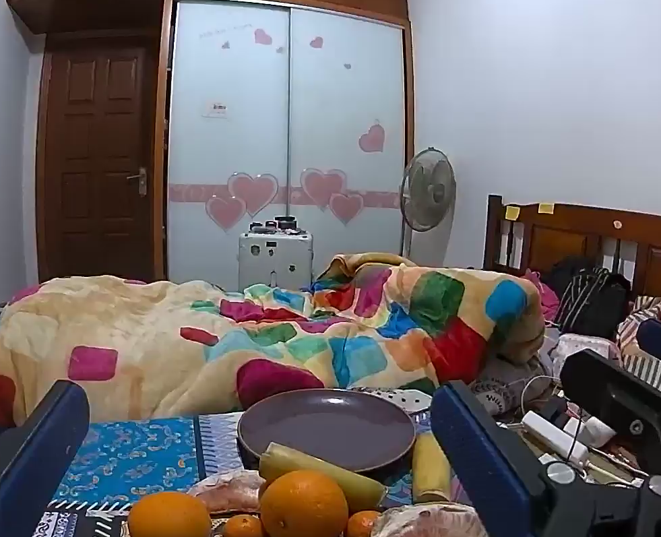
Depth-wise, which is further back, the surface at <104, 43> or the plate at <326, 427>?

The surface at <104, 43> is the farther one.

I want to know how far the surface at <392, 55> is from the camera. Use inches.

Somewhere near 94.7in.

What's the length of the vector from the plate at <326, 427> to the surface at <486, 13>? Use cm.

Best guess: 212.6cm.

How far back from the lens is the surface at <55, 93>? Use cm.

Looks like 222.2cm.

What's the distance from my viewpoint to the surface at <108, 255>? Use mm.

Approximately 2539mm.

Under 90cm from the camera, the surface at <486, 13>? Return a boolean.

False

